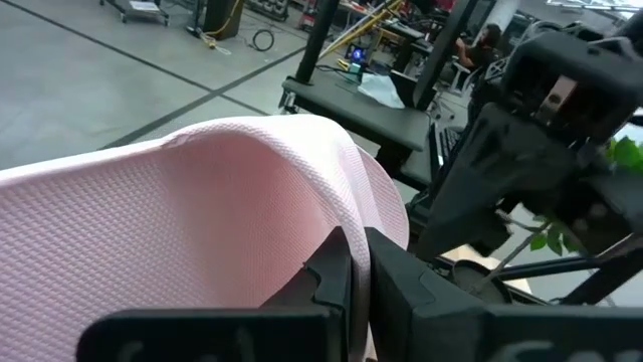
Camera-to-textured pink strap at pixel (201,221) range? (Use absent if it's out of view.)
~139 mm
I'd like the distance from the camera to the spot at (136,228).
~129 mm
